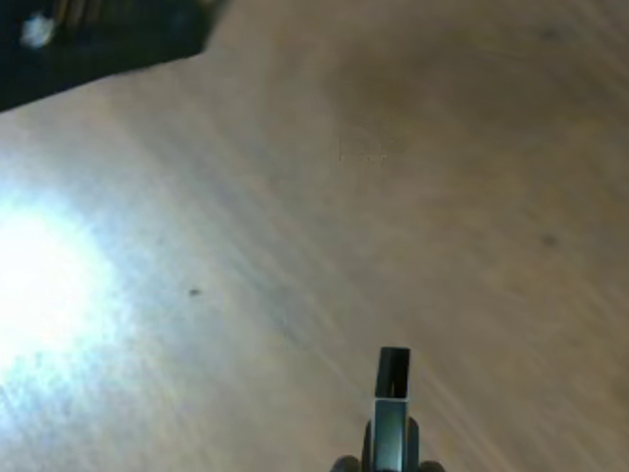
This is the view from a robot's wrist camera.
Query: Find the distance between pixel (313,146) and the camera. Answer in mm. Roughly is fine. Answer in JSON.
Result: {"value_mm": 287}
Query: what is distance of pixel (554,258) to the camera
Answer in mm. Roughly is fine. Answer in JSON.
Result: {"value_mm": 234}
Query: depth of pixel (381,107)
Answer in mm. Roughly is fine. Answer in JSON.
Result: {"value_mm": 279}
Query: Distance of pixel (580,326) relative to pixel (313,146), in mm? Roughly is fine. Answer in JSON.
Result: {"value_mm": 142}
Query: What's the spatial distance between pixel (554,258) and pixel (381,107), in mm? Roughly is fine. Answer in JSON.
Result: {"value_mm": 103}
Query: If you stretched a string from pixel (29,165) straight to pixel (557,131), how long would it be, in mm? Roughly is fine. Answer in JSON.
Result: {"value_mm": 270}
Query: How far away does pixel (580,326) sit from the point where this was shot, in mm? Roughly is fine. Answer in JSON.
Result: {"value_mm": 224}
